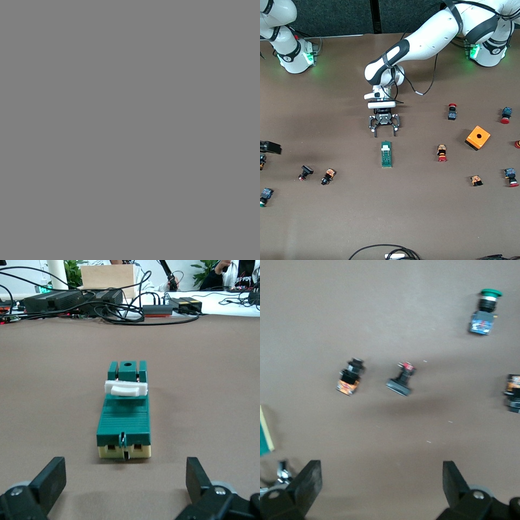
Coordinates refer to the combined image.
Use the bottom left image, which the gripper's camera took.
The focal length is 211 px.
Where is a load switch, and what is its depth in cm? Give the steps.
Location: (124, 415)
Edge pixels: (101, 411), (149, 409)
Size in pixels = √((149 − 101)² + (411 − 409)²) = 48 px
Physical size ≈ 4.3 cm
Depth = focal length × physical size / size in pixels = 211 × 4.3 / 48 = 18.9 cm
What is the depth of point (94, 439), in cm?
20.1
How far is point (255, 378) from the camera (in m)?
0.295
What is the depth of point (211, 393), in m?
0.265
